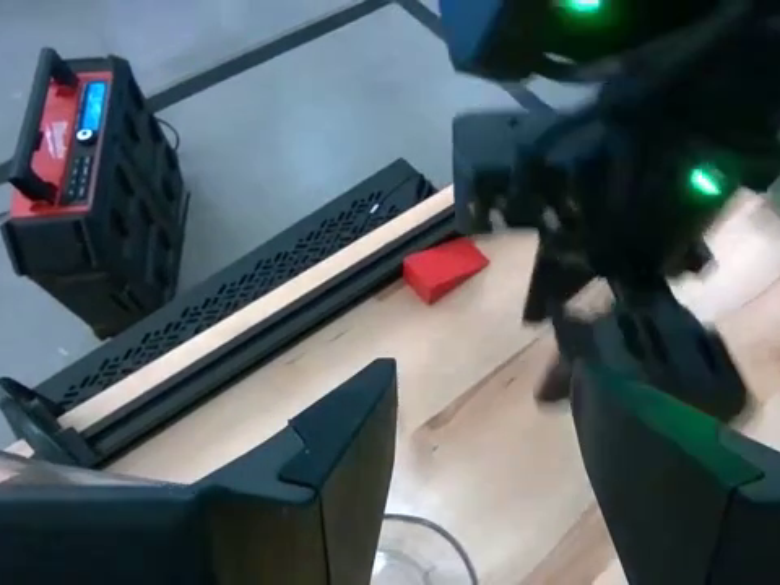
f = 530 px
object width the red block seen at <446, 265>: 3.2 cm
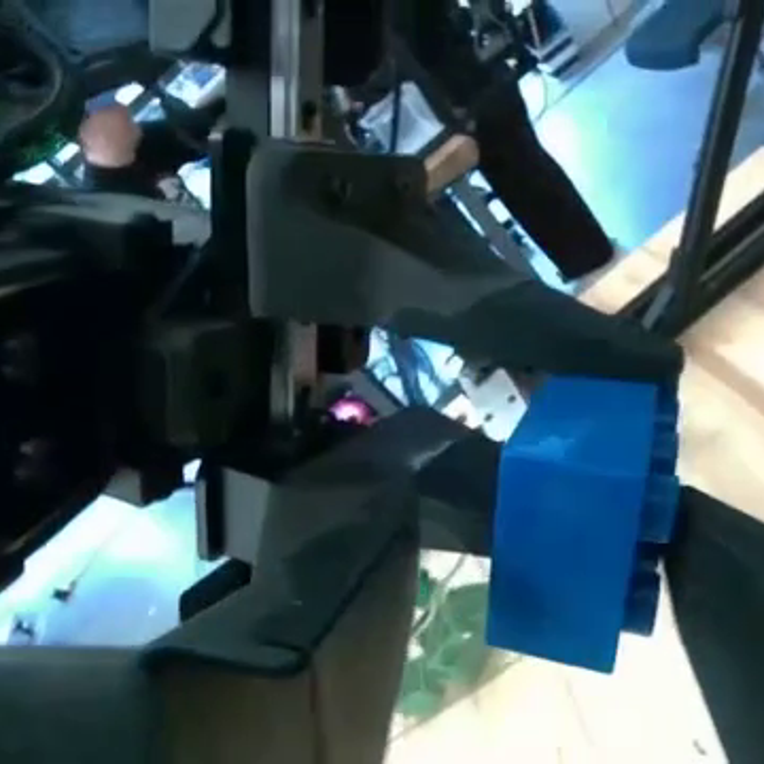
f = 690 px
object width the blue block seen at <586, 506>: 2.4 cm
